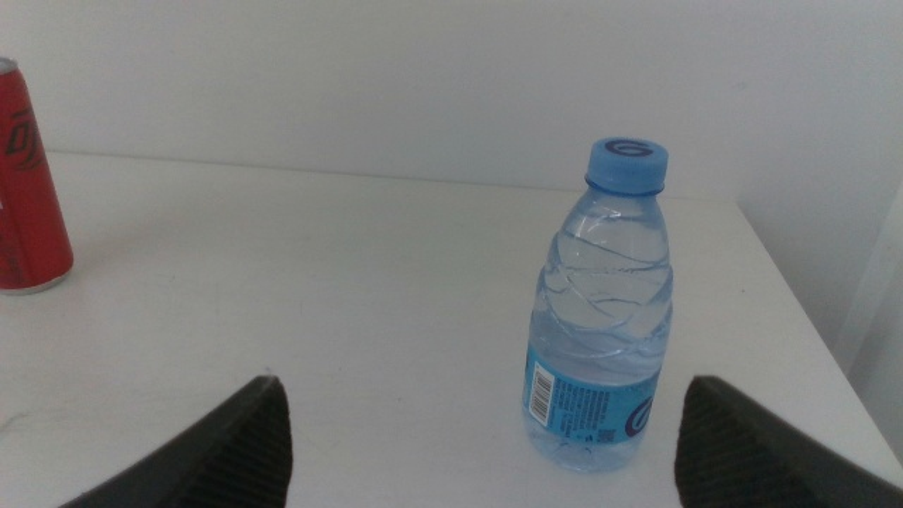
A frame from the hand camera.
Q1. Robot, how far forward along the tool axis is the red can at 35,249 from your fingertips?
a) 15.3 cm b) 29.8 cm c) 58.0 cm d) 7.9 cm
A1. b

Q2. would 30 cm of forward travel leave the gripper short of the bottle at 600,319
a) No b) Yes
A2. a

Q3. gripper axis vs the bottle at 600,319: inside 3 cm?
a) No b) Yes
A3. a

